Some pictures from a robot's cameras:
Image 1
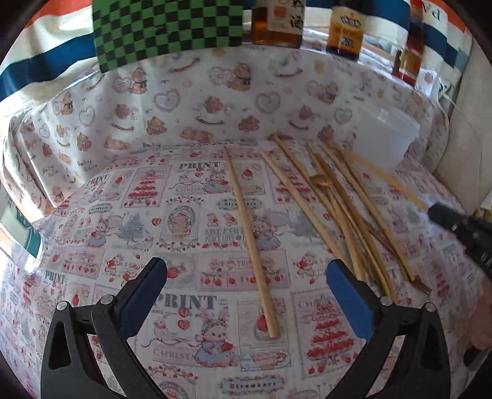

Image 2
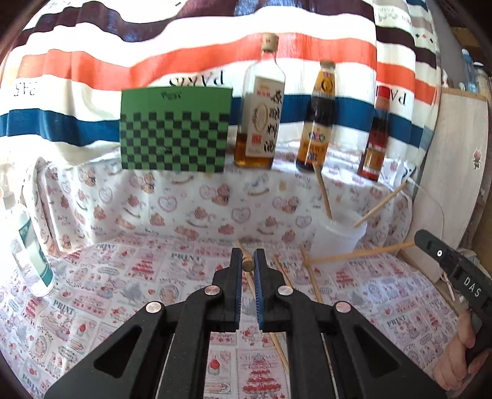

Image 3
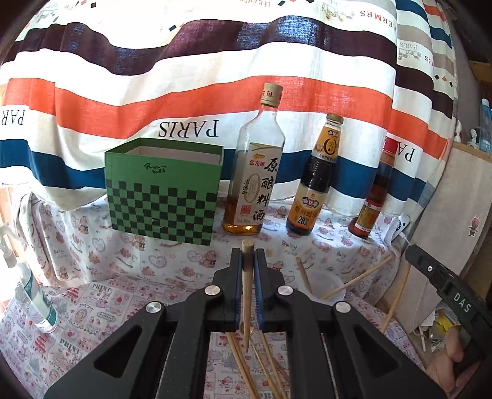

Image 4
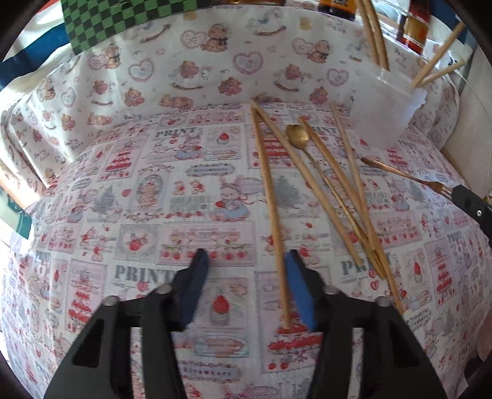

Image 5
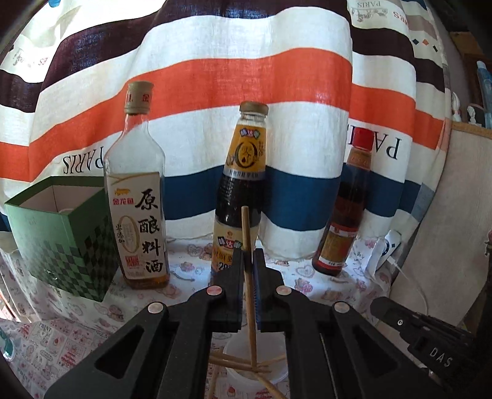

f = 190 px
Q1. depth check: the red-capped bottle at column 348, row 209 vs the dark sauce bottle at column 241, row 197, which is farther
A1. the red-capped bottle

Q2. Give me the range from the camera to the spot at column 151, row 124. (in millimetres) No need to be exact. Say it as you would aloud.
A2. one hundred ninety-three millimetres

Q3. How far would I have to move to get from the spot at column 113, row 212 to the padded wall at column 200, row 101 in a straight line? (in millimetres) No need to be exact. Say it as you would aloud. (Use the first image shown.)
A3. one hundred seventy-five millimetres

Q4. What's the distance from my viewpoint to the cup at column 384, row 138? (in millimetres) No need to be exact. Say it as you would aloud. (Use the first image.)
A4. one hundred eighty-eight millimetres

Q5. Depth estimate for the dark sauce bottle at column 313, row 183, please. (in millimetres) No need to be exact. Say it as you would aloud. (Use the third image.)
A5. three hundred twenty-nine millimetres

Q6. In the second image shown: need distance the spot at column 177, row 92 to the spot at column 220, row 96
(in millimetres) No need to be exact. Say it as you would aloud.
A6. sixty-two millimetres

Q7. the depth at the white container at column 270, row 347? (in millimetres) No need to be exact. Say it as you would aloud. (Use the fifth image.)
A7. two hundred sixteen millimetres

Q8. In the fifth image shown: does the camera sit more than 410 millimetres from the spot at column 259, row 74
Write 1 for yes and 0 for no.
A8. 0

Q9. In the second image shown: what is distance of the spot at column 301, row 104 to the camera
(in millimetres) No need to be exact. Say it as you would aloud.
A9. three hundred thirty-eight millimetres

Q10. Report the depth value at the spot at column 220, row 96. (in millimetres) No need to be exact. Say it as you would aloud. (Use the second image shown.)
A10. two hundred thirty millimetres

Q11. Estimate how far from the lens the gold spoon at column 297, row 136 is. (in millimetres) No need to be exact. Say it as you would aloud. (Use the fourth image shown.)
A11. one hundred eighty-five millimetres

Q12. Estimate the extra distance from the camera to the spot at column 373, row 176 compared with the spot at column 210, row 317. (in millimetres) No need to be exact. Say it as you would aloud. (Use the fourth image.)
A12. sixty-four millimetres

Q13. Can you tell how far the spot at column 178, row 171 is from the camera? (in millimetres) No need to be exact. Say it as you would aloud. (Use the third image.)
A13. two hundred twenty-nine millimetres

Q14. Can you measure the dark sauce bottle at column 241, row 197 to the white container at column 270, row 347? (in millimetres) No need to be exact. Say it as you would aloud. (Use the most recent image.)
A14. two hundred twenty millimetres

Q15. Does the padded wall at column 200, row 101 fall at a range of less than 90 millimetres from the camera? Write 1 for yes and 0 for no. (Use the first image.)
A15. 0

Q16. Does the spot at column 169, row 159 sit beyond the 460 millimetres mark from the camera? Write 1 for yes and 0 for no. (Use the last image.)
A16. 0

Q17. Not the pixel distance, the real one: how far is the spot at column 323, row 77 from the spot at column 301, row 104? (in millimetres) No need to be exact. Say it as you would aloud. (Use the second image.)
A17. seventy-eight millimetres

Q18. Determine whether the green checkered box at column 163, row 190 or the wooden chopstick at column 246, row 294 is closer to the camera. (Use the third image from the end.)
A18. the wooden chopstick

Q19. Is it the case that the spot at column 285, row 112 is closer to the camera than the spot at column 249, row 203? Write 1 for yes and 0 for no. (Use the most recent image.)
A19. 1

